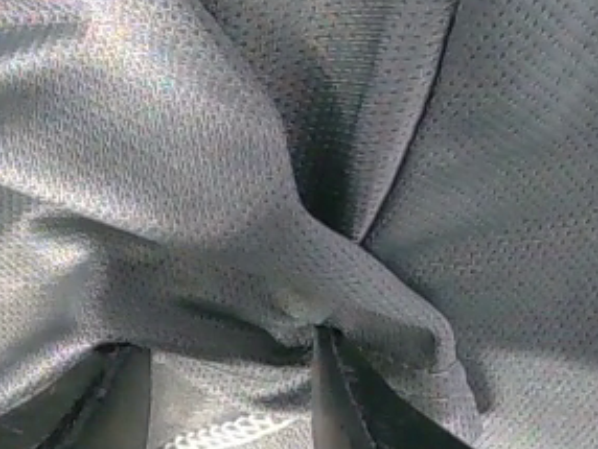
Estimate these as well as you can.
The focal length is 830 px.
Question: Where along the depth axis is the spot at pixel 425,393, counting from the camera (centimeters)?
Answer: 14.8 centimeters

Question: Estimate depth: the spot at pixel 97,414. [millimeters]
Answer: 102 millimeters

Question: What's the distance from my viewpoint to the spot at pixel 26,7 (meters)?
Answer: 0.111 meters

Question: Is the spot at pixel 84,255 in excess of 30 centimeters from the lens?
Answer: no

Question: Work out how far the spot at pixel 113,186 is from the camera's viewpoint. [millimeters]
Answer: 126 millimeters

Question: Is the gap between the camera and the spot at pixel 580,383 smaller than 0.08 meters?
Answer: no

